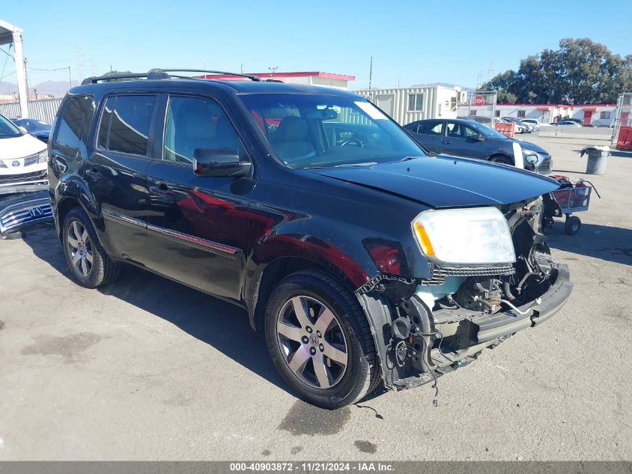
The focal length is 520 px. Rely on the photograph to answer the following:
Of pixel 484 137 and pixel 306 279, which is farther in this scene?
pixel 484 137

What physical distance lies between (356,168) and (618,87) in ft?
276

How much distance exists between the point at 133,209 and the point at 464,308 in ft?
8.94

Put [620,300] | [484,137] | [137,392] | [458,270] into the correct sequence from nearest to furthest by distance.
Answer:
[458,270] → [137,392] → [620,300] → [484,137]

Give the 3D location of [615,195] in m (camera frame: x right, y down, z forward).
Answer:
(6.58, -0.92, 11.39)

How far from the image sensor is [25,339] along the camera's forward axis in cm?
415

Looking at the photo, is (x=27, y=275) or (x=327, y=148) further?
(x=27, y=275)

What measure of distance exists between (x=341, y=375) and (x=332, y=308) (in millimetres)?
425

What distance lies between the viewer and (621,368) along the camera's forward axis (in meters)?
3.72

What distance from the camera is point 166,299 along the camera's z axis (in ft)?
16.3

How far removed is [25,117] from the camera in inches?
855

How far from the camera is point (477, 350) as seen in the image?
2.99m

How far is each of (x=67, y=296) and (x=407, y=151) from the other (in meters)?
3.53

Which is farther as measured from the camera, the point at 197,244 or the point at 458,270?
the point at 197,244

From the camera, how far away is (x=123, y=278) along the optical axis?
5.49 m

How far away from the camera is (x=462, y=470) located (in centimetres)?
268

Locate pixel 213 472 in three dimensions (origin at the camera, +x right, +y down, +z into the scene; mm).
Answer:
(-525, 1212, 2666)

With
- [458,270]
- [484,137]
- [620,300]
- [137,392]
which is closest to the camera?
[458,270]

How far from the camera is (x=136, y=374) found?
11.9 feet

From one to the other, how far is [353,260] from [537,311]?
118 centimetres

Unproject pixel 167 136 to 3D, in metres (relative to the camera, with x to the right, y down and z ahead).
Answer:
(-1.14, -0.77, 3.99)

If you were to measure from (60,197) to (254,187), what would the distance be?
2.77 m

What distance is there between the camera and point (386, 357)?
2774 millimetres
